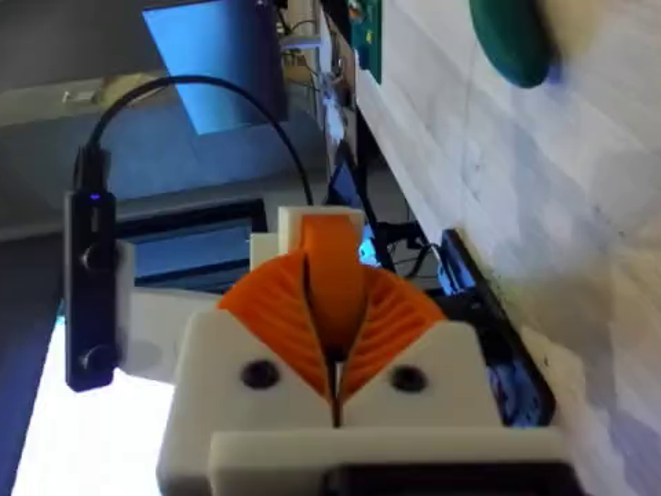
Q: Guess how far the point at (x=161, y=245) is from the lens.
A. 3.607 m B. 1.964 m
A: A
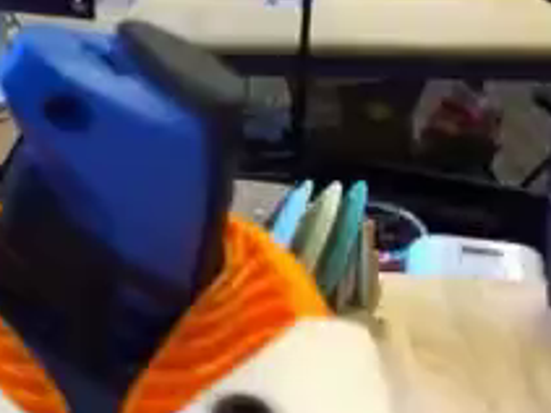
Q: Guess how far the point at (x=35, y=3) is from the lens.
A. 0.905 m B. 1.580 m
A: B
